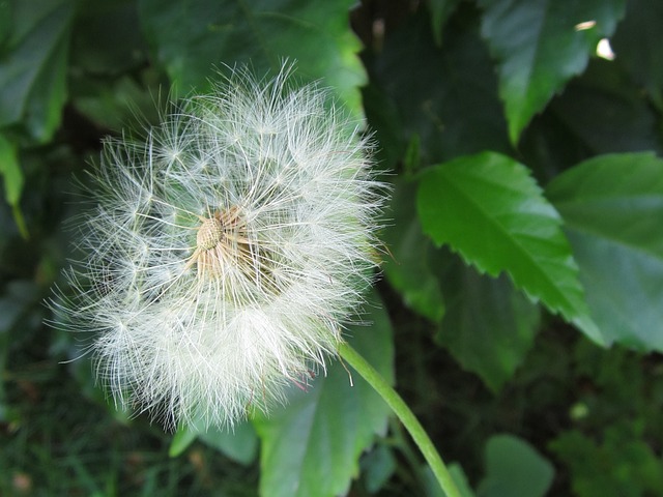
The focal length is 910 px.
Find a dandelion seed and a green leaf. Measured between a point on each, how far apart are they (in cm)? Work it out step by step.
Dandelion seed: at (226, 252), depth ≈ 15.5 cm
Green leaf: at (505, 229), depth ≈ 17.9 cm
Gap in the image plane ≈ 5.2 cm
Depth gap = 17.9 − 15.5 = 2.4 cm
Straight-line distance = √(gap in the image plane² + depth gap²) = √(5.2² + 2.4²) = 5.7 cm
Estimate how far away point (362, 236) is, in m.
0.158
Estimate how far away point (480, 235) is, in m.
0.178
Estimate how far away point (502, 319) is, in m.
0.224
